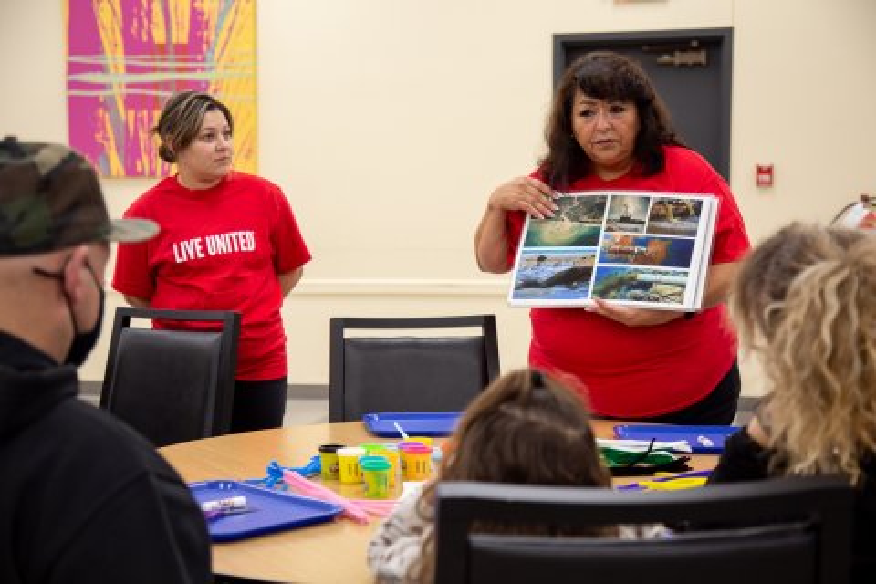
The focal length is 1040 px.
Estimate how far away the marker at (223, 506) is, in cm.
176.8
